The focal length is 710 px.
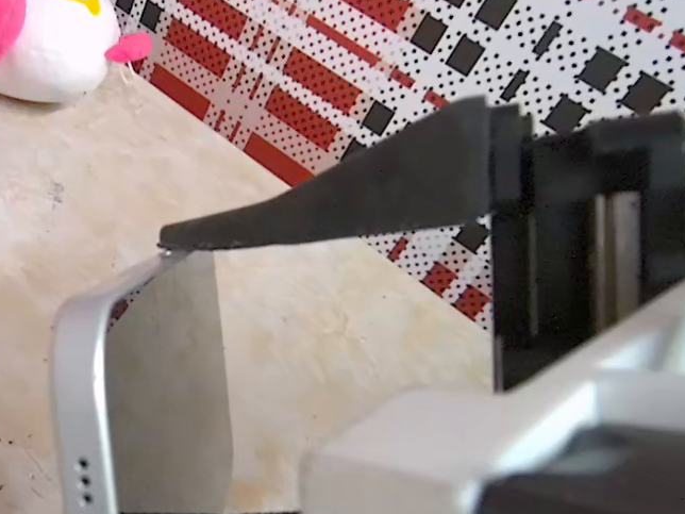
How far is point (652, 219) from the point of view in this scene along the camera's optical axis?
0.15m

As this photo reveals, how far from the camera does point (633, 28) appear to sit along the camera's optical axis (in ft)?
1.86

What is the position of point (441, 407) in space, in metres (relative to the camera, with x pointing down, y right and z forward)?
(0.017, 0.011, 0.093)

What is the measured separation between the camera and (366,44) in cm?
61.7

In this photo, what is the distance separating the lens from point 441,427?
0.282ft

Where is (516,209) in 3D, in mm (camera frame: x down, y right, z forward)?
(-8, 32, 165)

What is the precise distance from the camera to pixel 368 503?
7.9 centimetres

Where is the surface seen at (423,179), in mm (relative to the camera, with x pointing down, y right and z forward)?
(-13, 13, 151)

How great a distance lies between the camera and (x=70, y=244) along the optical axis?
397 mm

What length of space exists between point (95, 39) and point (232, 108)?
0.23 meters

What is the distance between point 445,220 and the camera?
0.487ft

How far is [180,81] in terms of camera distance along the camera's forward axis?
677 mm

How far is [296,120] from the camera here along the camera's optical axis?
654 mm
